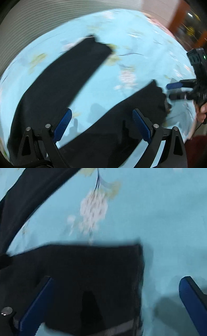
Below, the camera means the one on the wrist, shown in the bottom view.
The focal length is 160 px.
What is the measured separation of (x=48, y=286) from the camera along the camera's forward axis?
0.389 ft

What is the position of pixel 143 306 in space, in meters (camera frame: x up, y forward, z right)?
(-0.052, 0.143, 0.036)

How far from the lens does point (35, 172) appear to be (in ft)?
0.871

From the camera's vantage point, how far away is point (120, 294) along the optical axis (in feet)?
0.491

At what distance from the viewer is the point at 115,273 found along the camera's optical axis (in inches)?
6.10

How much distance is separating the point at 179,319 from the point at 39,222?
25.8cm

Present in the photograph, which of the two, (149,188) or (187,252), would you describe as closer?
(187,252)

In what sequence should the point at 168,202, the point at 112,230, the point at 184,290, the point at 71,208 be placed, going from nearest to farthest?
the point at 184,290, the point at 168,202, the point at 112,230, the point at 71,208

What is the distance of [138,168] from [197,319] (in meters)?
0.155

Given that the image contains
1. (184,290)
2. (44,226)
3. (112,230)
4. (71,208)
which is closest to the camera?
(184,290)

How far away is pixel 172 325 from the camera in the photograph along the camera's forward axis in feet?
0.407

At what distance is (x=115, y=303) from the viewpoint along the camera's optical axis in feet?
0.495

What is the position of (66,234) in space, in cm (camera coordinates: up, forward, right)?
(2.4, 22.6, -5.3)

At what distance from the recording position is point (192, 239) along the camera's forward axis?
119 millimetres

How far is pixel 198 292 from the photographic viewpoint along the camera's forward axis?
0.088 m

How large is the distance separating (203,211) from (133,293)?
0.095 m

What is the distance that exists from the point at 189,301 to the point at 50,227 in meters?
0.223

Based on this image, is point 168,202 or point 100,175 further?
point 100,175

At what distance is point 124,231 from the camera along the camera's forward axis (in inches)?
6.50

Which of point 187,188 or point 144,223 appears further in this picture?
point 144,223

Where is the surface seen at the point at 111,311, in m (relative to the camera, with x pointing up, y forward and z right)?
(-0.058, 0.152, 0.007)

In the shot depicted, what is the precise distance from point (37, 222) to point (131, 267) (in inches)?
7.96

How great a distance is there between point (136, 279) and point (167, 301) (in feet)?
0.113
